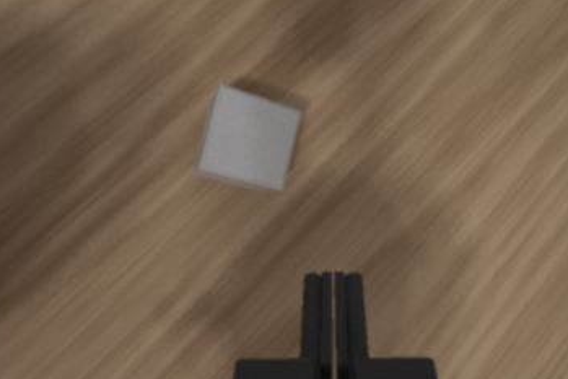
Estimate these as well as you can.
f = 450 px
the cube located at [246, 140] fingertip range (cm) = 5.1
